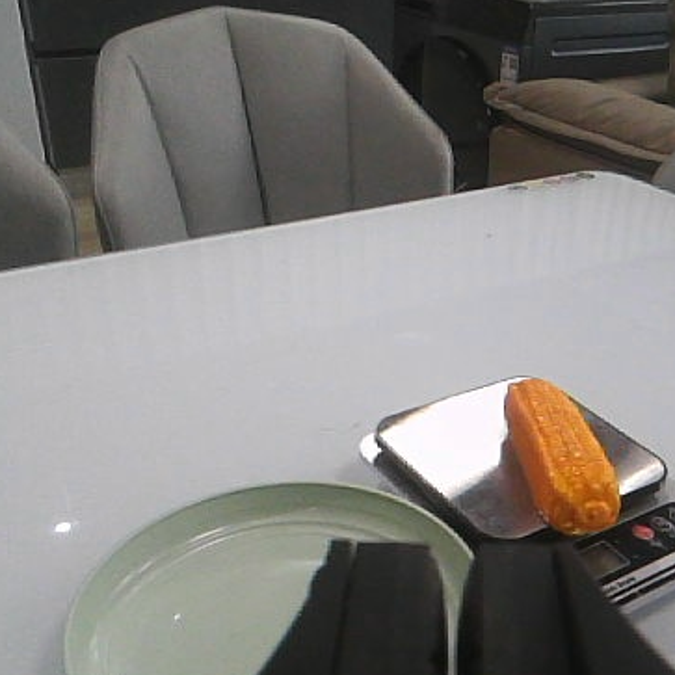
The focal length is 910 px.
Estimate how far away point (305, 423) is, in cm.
63.7
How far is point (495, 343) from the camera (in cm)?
75.8
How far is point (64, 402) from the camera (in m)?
0.647
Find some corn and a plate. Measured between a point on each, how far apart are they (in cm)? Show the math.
Corn: pixel (571, 476), depth ≈ 46.1 cm
Plate: pixel (186, 610), depth ≈ 45.8 cm
Difference across the image ≈ 20.4 cm
Depth difference = 46.1 - 45.8 = 0.3 cm
Total distance = √(difference across the image² + depth difference²) = √(20.4² + 0.3²) = 20.4 cm
